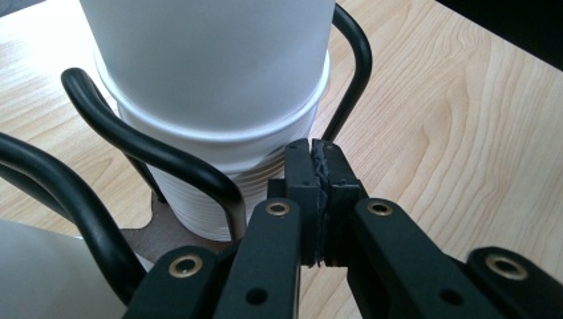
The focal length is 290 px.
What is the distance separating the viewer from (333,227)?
7.7 centimetres

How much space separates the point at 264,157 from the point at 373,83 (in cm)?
22.3

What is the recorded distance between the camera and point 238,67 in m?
0.07

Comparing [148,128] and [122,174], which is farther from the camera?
[122,174]

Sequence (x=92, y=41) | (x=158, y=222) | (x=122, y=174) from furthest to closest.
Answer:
(x=92, y=41) > (x=122, y=174) > (x=158, y=222)

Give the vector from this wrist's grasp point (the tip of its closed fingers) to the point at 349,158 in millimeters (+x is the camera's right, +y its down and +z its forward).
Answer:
(45, -8, 117)

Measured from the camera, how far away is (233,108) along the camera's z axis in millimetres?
71

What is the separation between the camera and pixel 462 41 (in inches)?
12.93

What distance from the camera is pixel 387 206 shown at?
0.229 feet

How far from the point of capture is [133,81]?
66 mm

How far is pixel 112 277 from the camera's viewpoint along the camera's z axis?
0.173ft

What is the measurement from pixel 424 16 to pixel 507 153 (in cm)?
19.0

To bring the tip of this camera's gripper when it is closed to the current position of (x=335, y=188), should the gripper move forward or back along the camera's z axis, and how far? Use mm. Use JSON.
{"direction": "back", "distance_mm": 39}

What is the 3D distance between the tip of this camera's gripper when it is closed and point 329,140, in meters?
0.04

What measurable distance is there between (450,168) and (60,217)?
289 mm

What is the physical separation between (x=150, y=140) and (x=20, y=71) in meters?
0.25

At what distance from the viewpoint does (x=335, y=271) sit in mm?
187

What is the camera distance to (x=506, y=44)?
337 mm

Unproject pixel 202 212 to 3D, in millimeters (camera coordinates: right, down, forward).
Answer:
(-33, 22, 122)

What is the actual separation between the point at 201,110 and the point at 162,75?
0.45 inches

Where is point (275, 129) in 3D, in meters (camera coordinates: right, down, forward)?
(-0.002, -0.008, 0.079)

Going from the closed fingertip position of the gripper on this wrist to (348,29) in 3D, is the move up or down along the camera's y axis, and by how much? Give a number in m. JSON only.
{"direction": "up", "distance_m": 0.055}

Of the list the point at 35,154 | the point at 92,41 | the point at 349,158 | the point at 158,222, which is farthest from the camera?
the point at 92,41

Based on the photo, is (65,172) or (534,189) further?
(534,189)

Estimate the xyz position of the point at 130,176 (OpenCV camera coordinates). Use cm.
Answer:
(-10.5, 1.1, 20.0)

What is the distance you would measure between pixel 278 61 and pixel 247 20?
0.046 feet

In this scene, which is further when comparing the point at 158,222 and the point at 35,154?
the point at 158,222
